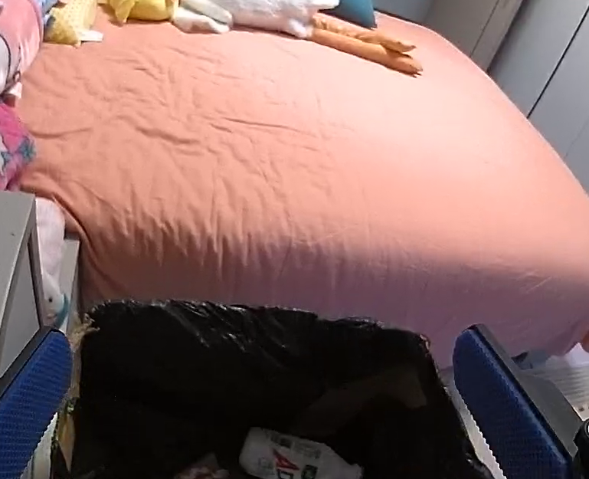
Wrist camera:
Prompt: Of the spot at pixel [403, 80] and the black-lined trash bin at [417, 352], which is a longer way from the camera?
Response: The spot at pixel [403, 80] is further.

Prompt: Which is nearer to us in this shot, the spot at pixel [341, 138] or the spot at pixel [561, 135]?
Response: The nearer one is the spot at pixel [341, 138].

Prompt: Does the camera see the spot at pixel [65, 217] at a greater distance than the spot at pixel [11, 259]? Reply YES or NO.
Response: YES.

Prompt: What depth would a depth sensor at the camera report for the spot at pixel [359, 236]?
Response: Estimated at 0.867 m.

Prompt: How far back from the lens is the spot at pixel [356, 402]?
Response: It's roughly 0.483 m from the lens.

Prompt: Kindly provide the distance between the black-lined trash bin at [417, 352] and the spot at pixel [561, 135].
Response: Somewhere around 2.035 m.

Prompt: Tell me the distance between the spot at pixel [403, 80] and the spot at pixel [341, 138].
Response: The distance is about 0.524 m.

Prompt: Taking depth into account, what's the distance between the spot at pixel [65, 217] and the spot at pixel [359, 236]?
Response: About 0.513 m.

